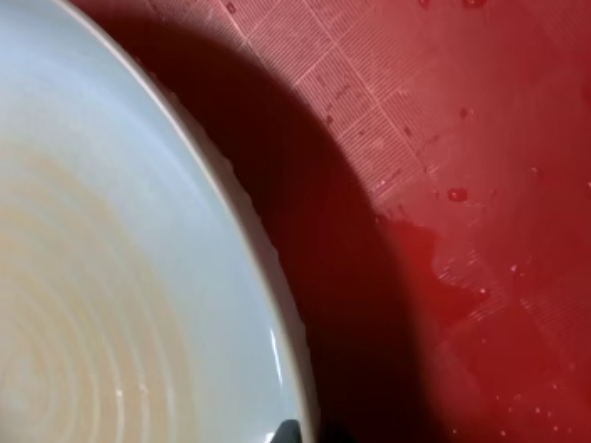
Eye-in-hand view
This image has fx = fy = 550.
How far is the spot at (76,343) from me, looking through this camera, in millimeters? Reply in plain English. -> Roughly 124 millimetres.
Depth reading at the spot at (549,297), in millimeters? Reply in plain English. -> It's about 80 millimetres away.
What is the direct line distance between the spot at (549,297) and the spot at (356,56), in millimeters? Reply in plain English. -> 49 millimetres or so.
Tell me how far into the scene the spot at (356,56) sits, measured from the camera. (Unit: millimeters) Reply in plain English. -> About 90 millimetres from the camera.
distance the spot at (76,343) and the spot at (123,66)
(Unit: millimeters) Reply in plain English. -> Close to 63 millimetres.
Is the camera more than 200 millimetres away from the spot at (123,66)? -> No
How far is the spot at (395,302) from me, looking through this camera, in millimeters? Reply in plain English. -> Maybe 92 millimetres.
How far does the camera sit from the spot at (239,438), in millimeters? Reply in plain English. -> The camera is 103 millimetres from the spot at (239,438).
